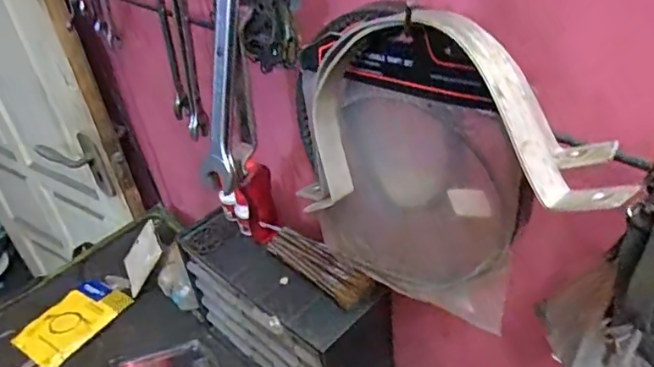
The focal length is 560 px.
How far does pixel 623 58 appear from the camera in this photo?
399 mm

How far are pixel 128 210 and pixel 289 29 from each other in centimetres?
81.2

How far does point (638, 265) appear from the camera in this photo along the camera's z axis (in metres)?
0.335

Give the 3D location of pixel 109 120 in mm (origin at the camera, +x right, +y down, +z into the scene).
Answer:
(-415, -120, 1061)

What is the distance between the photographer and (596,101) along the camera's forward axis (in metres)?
0.418

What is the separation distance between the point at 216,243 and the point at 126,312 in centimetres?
27.2

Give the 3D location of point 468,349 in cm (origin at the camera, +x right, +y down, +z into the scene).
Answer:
(18.6, 21.8, 72.9)

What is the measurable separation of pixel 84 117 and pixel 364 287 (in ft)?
2.222

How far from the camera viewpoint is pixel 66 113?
1.062 metres

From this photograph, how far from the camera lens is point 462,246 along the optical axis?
1.586ft

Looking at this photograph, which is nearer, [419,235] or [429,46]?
[429,46]

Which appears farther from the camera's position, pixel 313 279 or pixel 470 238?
pixel 313 279

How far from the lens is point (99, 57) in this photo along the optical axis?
904 millimetres

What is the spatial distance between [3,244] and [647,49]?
2053mm

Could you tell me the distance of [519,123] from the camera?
0.348 meters

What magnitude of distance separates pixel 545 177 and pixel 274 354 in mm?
506

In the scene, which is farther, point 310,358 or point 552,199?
point 310,358

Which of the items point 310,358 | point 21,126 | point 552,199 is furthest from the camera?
point 21,126

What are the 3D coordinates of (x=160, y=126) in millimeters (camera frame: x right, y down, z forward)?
(-319, -109, 1064)

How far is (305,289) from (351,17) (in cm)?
37.2

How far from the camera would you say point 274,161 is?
0.764 metres

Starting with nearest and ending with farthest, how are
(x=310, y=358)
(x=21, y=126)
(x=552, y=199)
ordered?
1. (x=552, y=199)
2. (x=310, y=358)
3. (x=21, y=126)

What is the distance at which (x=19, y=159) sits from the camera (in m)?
1.354
